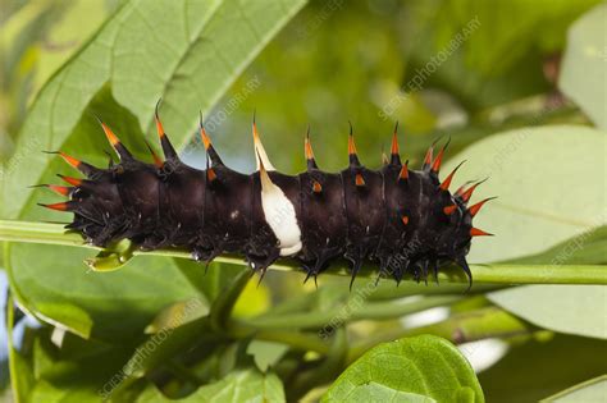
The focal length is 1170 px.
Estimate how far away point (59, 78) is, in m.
0.18
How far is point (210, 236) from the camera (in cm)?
16.6
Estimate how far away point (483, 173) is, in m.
0.20
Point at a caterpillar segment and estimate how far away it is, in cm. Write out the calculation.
Position in the image: (278, 209)
Edge pixels: (40, 186), (485, 232)
Size in pixels = sqrt((485 - 40)^2 + (232 - 186)^2) = 447 px
True size: about 6.5 cm
Distance from the camera = focal length * true size / size in pixels = 1170 * 6.5 / 447 = 17.0 cm
